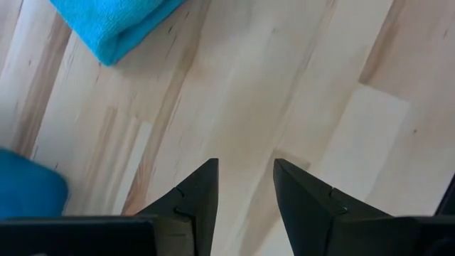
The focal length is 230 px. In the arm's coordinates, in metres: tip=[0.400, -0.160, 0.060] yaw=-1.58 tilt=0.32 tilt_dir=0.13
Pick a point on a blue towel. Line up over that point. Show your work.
Blue towel: at (112, 23)
Spot straight below the gripper: (246, 151)
Offset right in the image ≈ -0.089 m
Offset up in the image ≈ 0.088 m
Image right, in the arm's axes = (cos(yaw), sin(yaw)) = (cos(-1.58), sin(-1.58)) = (-0.009, -1.000)
Image up, in the arm's axes = (-sin(yaw), cos(yaw)) = (1.000, -0.009)
Move = offset right × image right + offset up × image up = -0.089 × (-0.009, -1.000) + 0.088 × (1.000, -0.009) = (0.089, 0.088) m
New position = tip + move = (0.400, -0.160) + (0.089, 0.088) = (0.489, -0.072) m
Distance to move = √(0.089² + 0.088²) = 0.125 m
Already lined up (within 0.02 m)? 0.125 ≥ 0.02, so no
